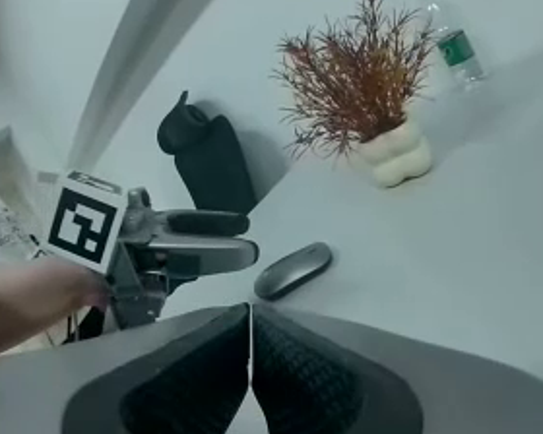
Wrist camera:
For this image, determine the depth of the spot at pixel 167,33. Tell me briefly.

The depth is 0.913 meters.

How far is it from the spot at pixel 437,188 over to the mouse at 293,270? Tell me briefly. Answer 'skip' if you can't see it.

Looks like 0.208 meters.

Report the depth value at the spot at pixel 255,415. Tell me briefly.

Somewhere near 0.225 meters.

